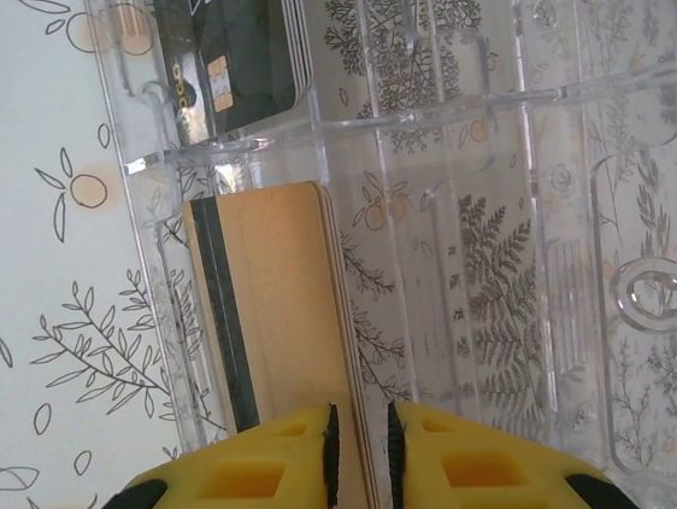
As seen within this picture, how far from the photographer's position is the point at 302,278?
0.096 meters

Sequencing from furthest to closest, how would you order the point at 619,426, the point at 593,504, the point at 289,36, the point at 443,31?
the point at 619,426 > the point at 443,31 > the point at 289,36 > the point at 593,504

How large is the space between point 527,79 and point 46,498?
220mm

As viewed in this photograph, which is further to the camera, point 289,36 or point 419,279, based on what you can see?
point 419,279

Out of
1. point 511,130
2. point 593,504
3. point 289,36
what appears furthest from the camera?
point 511,130

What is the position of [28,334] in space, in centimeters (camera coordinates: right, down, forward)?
(-7.5, 1.9, 11.6)

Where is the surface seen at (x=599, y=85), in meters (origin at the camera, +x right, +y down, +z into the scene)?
(0.129, -0.084, 0.225)

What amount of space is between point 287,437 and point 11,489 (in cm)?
8.4

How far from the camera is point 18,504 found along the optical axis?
0.386 ft

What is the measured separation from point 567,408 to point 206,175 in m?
0.202

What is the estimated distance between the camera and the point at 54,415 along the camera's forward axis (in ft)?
0.394

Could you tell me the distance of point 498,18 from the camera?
0.614 feet

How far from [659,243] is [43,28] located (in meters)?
0.301

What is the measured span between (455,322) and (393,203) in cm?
5.6

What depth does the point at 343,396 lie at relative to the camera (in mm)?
96

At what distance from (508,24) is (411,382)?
0.496ft

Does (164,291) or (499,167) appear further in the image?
(499,167)

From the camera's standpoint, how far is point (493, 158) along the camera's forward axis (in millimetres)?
190

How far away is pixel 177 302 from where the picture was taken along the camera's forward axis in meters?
0.133

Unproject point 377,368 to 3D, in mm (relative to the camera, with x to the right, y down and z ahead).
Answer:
(14, 41, 168)

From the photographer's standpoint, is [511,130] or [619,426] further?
[619,426]

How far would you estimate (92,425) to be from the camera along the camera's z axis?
0.124 metres

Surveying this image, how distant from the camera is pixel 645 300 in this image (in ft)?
0.846
